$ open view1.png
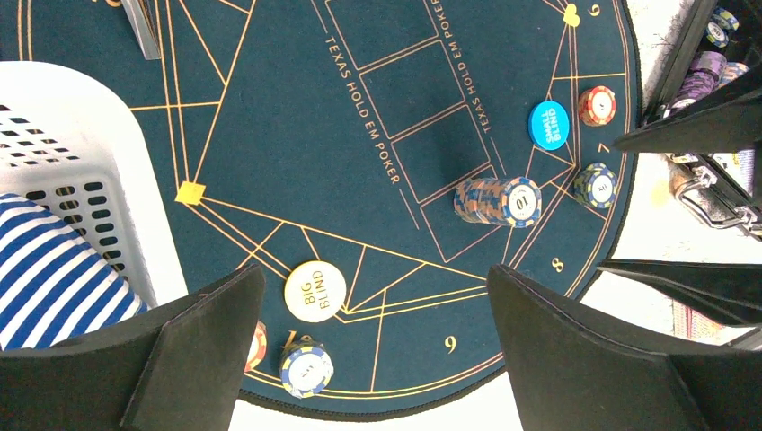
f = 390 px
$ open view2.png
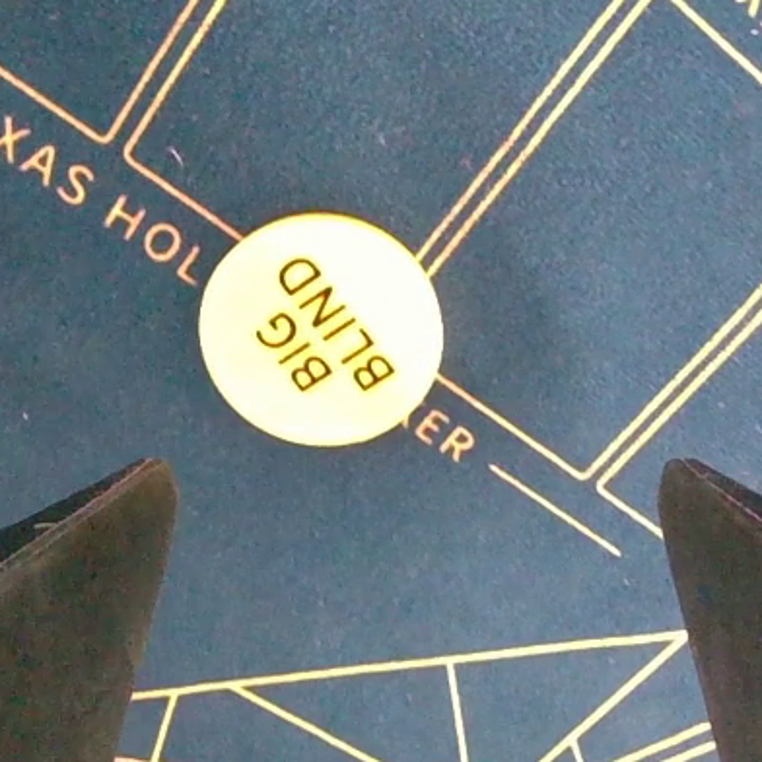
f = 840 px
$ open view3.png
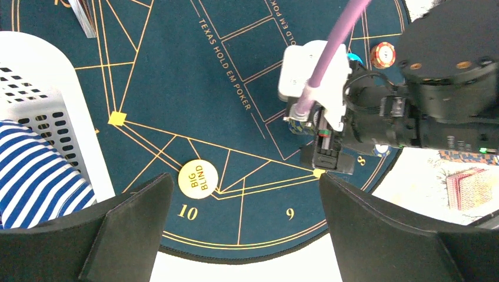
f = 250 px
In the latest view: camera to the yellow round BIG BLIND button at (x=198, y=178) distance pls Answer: Somewhere near 0.325 m.
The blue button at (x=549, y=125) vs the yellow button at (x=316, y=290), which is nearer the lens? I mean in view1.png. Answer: The yellow button, it seems.
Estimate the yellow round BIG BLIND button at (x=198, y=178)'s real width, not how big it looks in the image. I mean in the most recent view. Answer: Around 0.051 m, I'd say.
